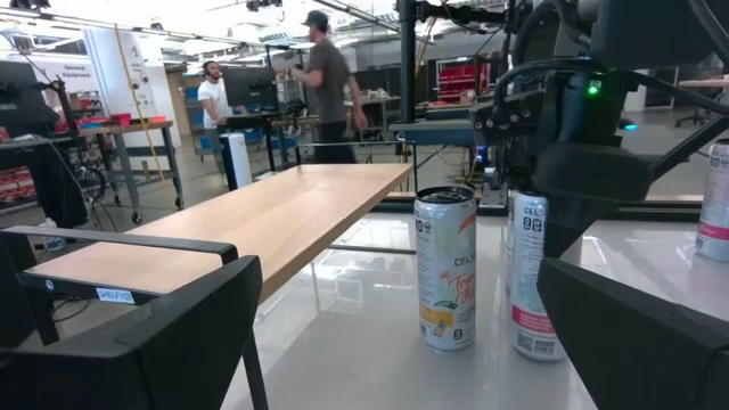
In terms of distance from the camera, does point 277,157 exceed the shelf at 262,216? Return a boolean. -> True
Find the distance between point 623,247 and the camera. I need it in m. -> Roughly 0.564 metres.
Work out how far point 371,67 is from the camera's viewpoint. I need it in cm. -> Roughly 434.2 centimetres.
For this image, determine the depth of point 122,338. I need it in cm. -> Roughly 6.0 centimetres.
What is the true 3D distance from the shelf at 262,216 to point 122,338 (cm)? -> Roughly 30.9 centimetres.
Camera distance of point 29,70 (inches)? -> Roughly 99.2 inches.
